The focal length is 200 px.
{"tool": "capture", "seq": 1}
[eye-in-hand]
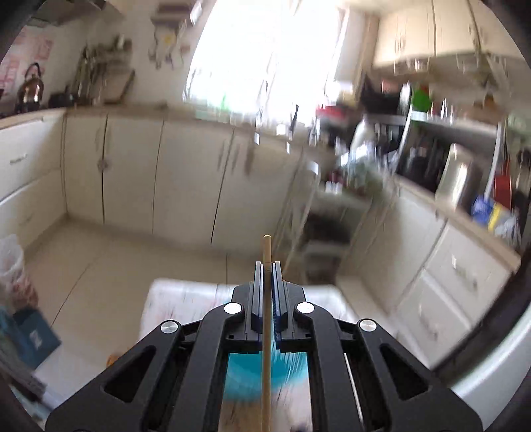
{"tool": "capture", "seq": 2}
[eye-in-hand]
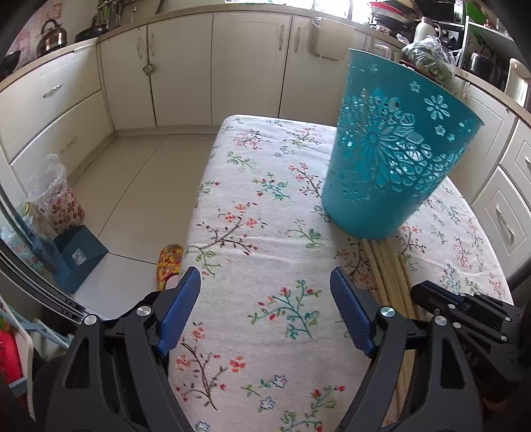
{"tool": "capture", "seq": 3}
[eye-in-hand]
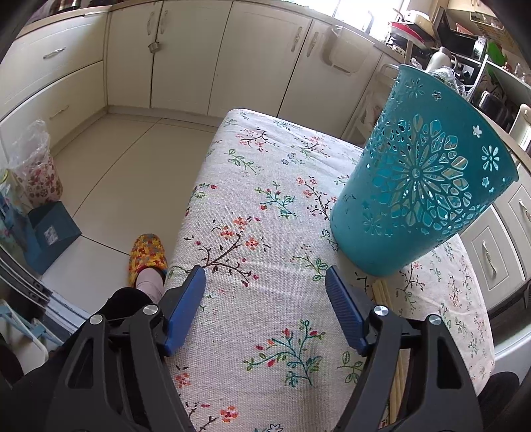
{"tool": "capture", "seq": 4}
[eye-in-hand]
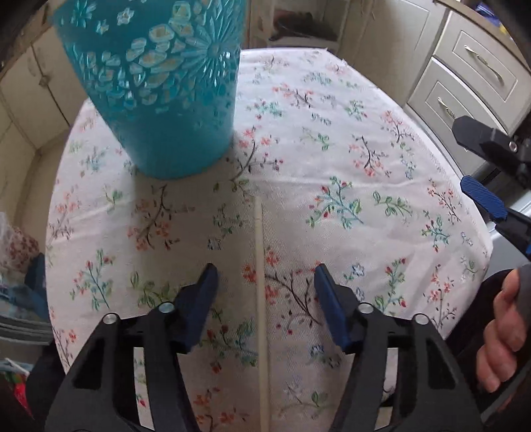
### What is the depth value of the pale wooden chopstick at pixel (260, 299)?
~11.9 cm.

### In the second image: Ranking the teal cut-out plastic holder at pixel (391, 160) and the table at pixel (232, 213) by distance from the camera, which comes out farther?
The table.

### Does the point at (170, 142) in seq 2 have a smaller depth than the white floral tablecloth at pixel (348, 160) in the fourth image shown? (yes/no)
No.

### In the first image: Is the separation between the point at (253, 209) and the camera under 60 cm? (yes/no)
No.

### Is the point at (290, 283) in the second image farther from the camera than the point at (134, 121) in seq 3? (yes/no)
No.

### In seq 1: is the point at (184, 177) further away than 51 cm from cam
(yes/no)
Yes.

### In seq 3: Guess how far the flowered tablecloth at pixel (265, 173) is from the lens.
~21.1 cm.

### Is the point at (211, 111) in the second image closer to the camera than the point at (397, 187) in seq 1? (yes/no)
No.

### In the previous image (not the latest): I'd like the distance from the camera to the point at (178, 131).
~97.1 cm.

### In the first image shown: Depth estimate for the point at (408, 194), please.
~73.8 cm.

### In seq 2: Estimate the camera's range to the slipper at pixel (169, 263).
~51.6 cm.

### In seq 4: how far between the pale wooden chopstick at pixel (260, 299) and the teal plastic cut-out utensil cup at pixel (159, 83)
~13.4 cm.

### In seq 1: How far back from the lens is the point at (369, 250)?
~94.8 cm.

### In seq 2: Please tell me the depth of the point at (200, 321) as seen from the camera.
~12.2 cm.

